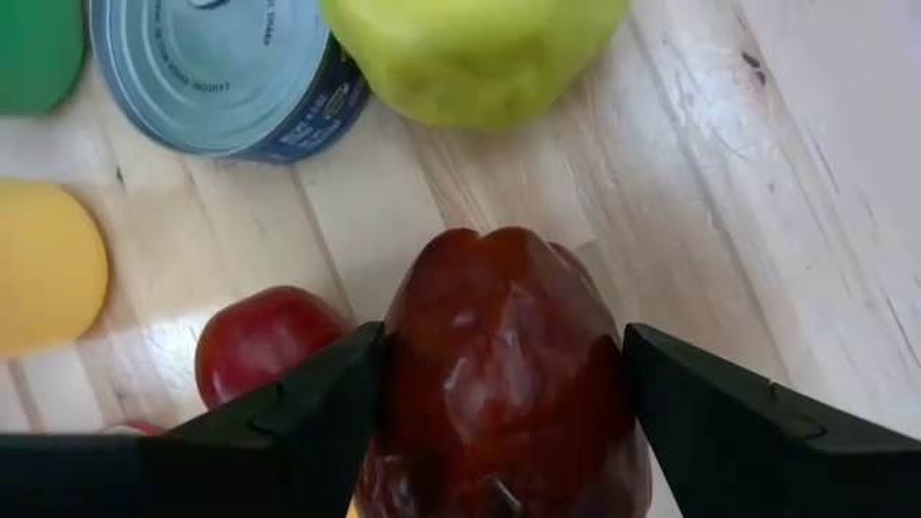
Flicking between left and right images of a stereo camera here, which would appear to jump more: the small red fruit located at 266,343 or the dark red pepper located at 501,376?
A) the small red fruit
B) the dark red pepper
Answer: B)
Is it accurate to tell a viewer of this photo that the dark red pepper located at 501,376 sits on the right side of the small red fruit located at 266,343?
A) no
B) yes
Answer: B)
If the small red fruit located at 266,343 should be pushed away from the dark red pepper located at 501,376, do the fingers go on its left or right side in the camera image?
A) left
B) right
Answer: B)
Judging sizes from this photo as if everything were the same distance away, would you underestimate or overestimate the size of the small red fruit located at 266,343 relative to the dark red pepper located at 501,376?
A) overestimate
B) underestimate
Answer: B)
